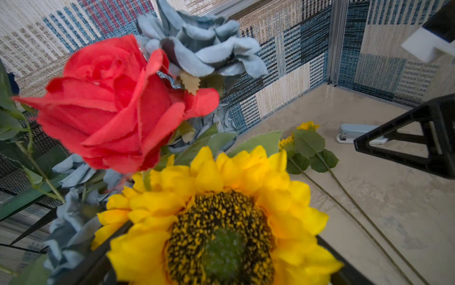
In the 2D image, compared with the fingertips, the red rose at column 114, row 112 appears higher.
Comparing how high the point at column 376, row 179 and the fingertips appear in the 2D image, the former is higher.
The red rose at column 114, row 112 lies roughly 0.081 meters from the fingertips.
